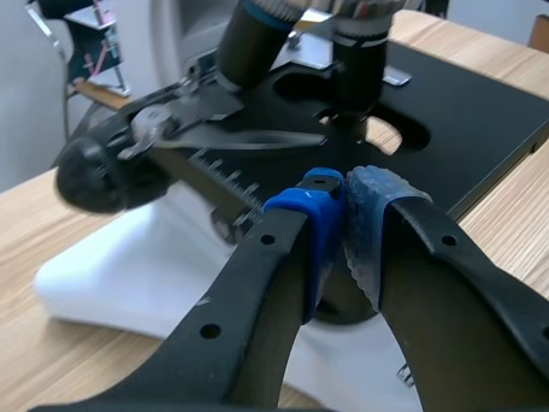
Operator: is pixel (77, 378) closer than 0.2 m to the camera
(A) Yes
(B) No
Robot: B
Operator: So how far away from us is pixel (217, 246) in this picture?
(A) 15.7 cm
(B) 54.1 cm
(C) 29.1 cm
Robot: C
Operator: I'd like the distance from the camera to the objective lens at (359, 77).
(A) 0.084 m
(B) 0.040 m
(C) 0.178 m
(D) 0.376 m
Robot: C
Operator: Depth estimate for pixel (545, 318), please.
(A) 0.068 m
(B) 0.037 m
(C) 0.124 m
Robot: A
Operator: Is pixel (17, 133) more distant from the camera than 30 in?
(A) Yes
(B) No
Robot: A
